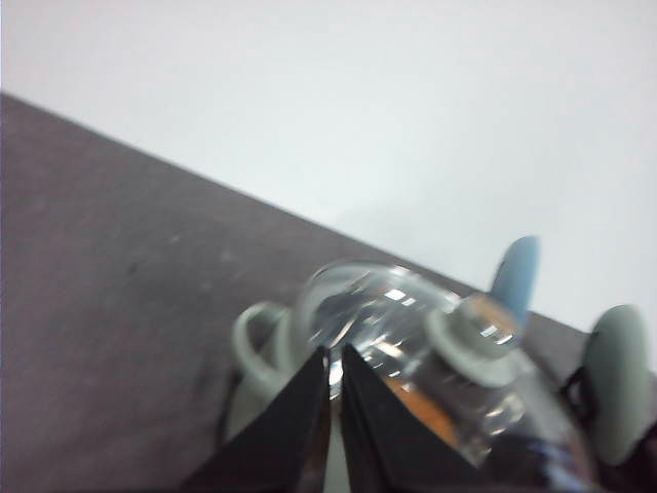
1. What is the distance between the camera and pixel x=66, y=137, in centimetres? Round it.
64cm
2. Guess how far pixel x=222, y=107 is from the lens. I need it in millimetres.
697mm
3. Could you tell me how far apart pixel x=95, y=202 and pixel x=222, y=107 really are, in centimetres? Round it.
24cm
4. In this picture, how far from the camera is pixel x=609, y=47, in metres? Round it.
0.73m
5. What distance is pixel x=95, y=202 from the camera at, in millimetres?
548mm
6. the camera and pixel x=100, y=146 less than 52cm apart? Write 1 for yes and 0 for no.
0
